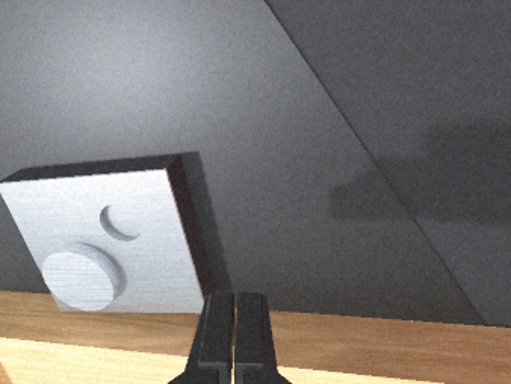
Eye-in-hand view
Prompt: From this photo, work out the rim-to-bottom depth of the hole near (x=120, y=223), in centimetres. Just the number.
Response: 0.4

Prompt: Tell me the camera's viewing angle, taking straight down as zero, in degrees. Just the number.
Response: 31

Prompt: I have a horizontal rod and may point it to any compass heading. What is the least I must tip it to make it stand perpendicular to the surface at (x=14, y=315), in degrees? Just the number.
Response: 0

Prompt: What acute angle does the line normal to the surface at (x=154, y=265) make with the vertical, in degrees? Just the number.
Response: 0

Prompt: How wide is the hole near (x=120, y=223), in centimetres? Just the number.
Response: 1.9

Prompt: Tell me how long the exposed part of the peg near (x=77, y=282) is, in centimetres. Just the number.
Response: 0.6

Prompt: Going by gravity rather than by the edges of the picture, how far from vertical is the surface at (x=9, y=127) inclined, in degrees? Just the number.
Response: 90

